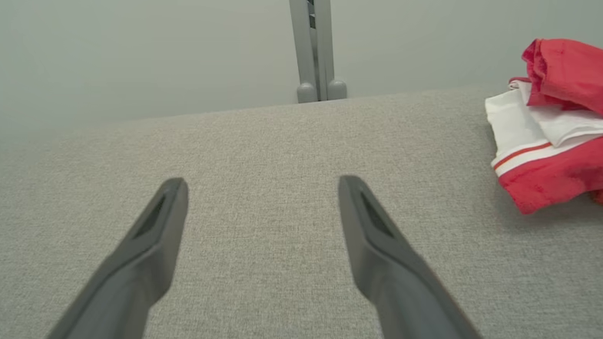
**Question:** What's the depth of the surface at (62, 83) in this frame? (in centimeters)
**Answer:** The surface at (62, 83) sits about 85.9 cm away.

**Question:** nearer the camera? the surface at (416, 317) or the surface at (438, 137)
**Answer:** Should be the surface at (416, 317).

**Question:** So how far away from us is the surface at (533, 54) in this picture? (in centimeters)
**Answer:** It's roughly 35.0 cm from the lens.

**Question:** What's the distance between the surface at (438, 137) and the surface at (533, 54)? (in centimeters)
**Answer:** Around 10.3 cm.

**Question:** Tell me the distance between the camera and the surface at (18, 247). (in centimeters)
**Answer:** About 31.4 cm from the camera.

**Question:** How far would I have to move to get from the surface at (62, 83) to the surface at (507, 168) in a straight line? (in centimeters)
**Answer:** Around 95.4 cm.

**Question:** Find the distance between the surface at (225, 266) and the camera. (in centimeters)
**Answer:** Around 27.5 cm.

